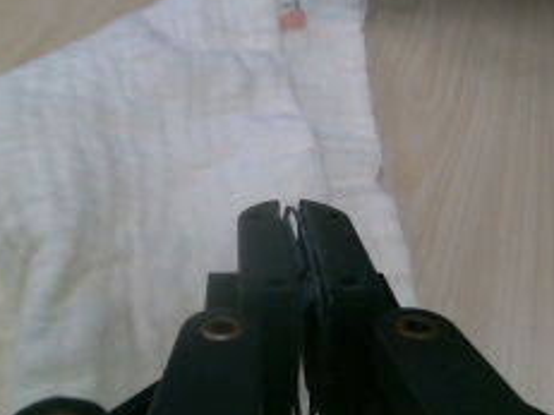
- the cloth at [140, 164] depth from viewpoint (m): 0.16
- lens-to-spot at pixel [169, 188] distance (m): 0.16
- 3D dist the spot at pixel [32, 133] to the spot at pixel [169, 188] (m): 0.05
